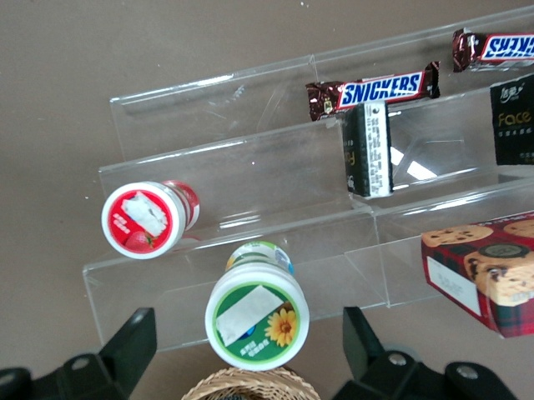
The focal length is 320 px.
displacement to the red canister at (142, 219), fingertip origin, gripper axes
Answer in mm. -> left: 80 mm, up: 31 mm, forward: 72 mm
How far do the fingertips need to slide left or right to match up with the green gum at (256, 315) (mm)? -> right: 2 mm
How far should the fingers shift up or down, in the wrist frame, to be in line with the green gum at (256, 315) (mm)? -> down: 8 mm
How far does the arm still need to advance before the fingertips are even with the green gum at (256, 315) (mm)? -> 11 mm
